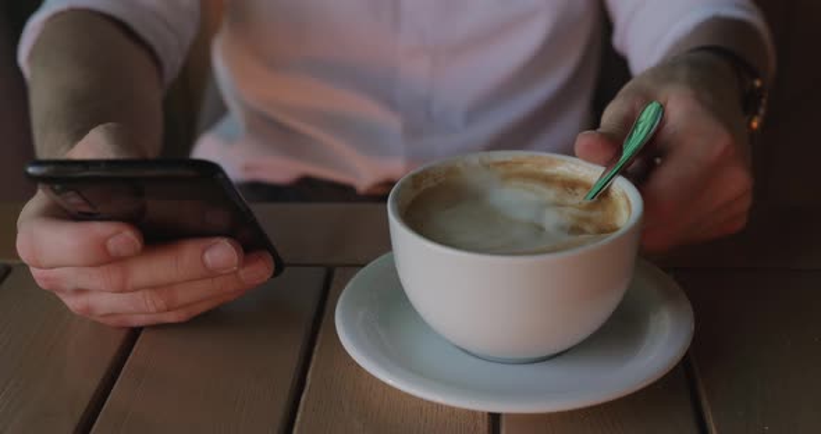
(1) For this image, determine the depth of the green spoon at [629, 146]. [m] Digits only.
Solution: 0.583
(2) The black wristwatch at [746, 85] vs the white saucer at [503, 384]: is the first one nearer the camera?
Solution: no
(3) Checking: how far is the white coffee cup at [514, 283] from my camera right now? [m] Digits only.
Solution: 0.508
(4) If you measured straight from pixel [471, 206] to the green spoon at [629, 146] with a ruler, what would you get? [m] Digits only.
Solution: 0.079
(5) Identify whichever of pixel [717, 217] and the black smartphone at [156, 198] lies farther from the camera.
Solution: pixel [717, 217]
(6) What's the range from the camera to pixel [405, 28]? [m] Digits only.
Solution: 0.890
(7) Say how far the white coffee cup at [514, 283] is from the black wristwatch at [746, 85]. [m] Digits only.
Solution: 0.330
(8) What's the length of the vector from the black smartphone at [156, 198] to the white saucer at [503, 384]? [m] Digits only.
Solution: 0.171
